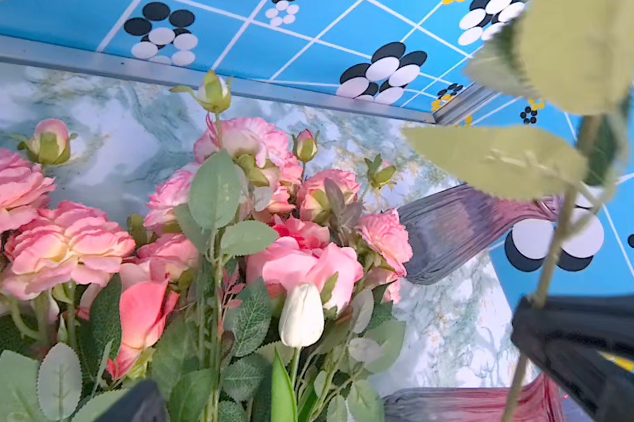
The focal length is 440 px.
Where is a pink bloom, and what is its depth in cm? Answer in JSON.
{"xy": [71, 245], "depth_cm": 28.5}
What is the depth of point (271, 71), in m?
0.608
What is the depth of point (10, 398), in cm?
25.1
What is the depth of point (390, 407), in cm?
43.1
